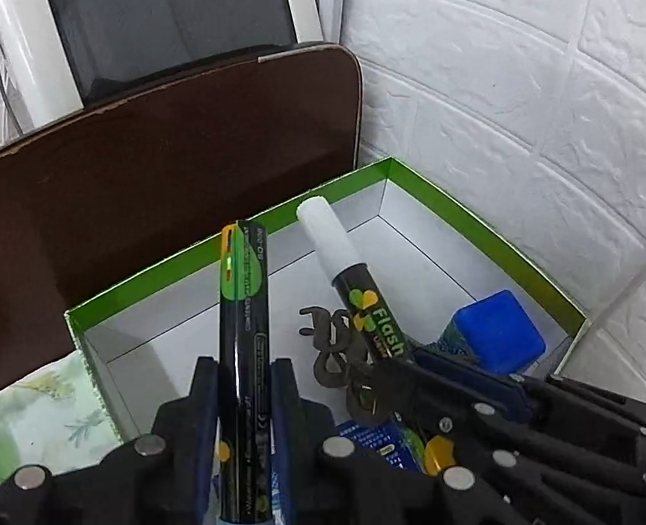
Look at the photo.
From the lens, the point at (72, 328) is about 18 cm away.
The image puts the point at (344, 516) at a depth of 6 cm.
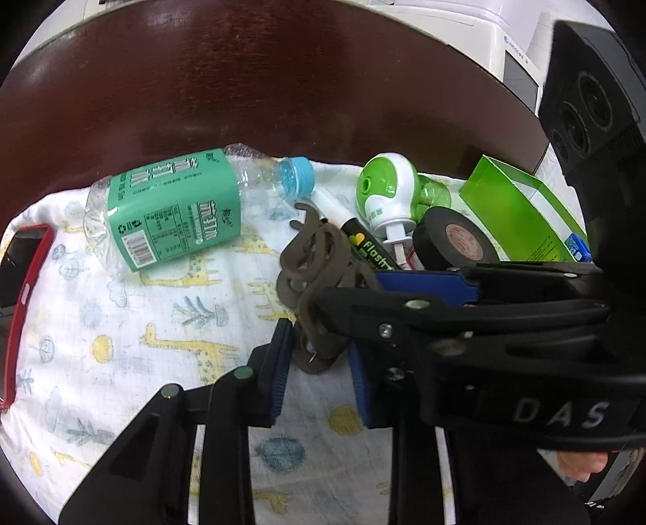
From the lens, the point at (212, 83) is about 12 cm away.
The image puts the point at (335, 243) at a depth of 13 cm.
